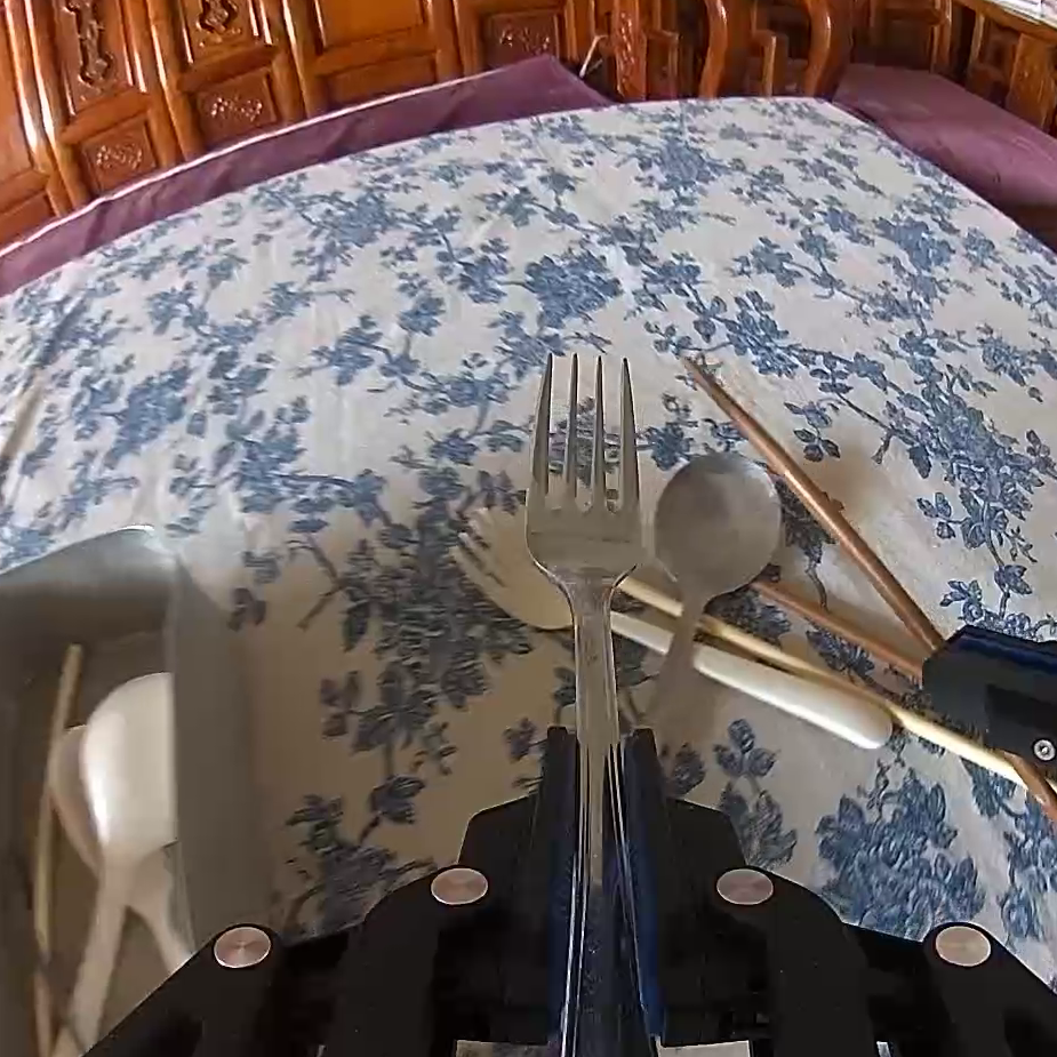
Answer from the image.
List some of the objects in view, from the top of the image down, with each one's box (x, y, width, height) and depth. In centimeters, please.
1. wooden chopstick: [682, 359, 261, 303], 22.2 cm
2. gray metal spoon: [654, 453, 128, 271], 23.4 cm
3. white handled fork: [450, 509, 444, 241], 24.6 cm
4. white plastic spoon: [47, 727, 146, 248], 16.4 cm

